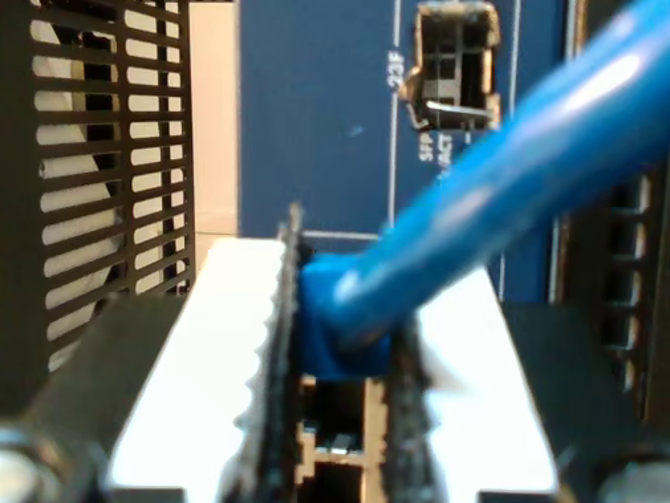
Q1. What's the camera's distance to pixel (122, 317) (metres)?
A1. Pixel (122, 317) sits about 0.090 metres away.

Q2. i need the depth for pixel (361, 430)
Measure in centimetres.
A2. 13.1 centimetres.

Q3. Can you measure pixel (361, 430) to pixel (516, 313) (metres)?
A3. approx 0.049 metres

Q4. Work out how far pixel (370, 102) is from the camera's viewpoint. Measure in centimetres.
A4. The depth is 11.4 centimetres.

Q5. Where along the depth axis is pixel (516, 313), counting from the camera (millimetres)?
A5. About 90 millimetres from the camera.

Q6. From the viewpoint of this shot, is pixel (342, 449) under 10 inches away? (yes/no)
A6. Yes

